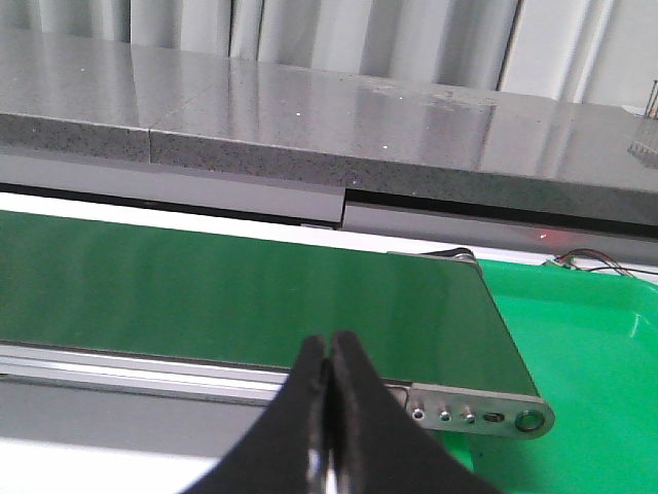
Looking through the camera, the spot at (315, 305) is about 0.337 metres away.
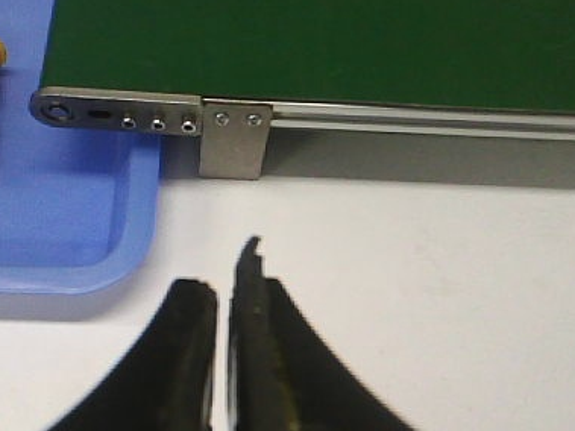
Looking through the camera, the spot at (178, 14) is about 0.366 metres away.
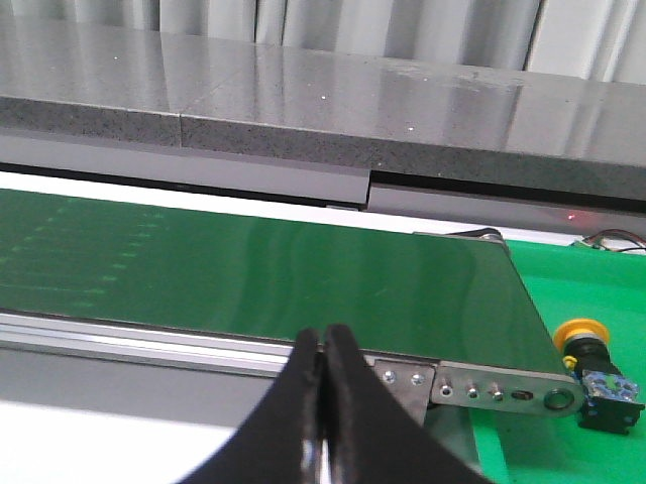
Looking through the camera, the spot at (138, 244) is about 0.360 metres away.
